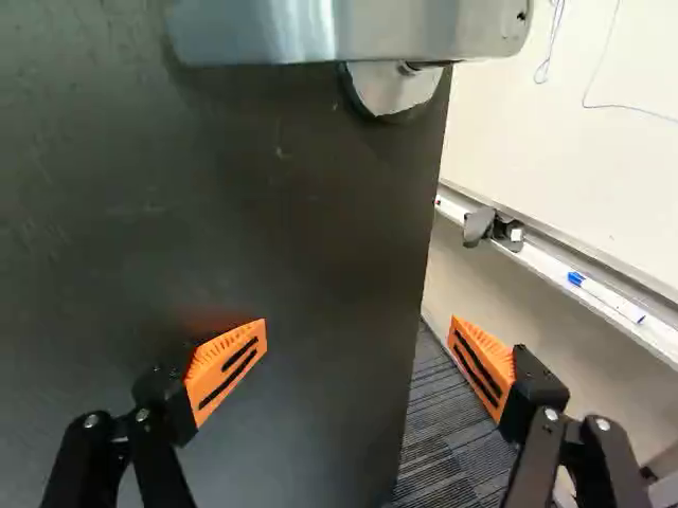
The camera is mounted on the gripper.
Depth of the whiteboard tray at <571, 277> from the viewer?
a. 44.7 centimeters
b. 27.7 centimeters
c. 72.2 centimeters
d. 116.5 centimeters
a
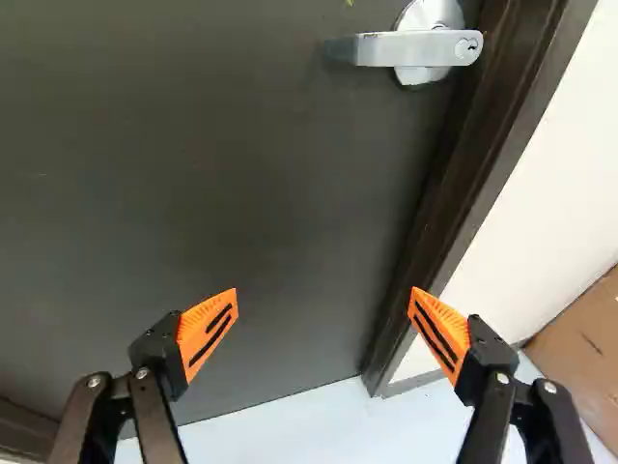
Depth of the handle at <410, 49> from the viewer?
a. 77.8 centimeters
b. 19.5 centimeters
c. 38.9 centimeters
b
